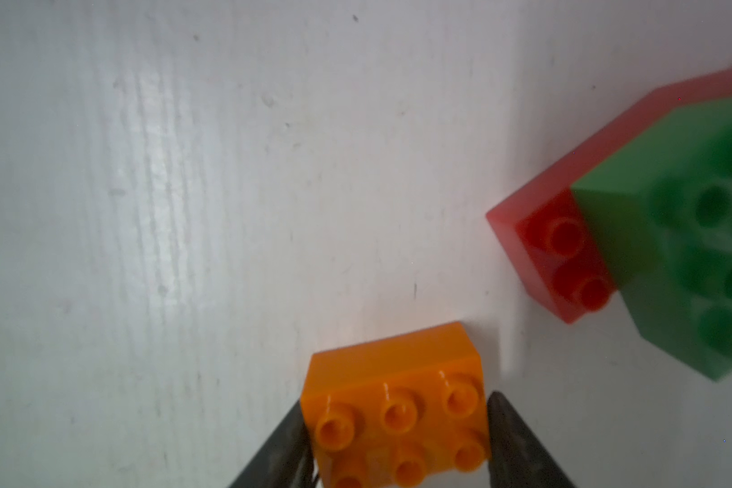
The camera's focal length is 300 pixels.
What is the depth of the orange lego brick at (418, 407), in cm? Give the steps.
Actual span ≈ 4.5 cm
Edges: (309, 433), (483, 392)
Span in pixels = √((483 - 309)² + (433 - 392)²) = 179 px
Depth = focal length · actual span / span in pixels = 300 · 4.5 / 179 = 7.5 cm
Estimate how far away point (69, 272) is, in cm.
8.2
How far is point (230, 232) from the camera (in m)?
0.09
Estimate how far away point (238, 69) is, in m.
0.08
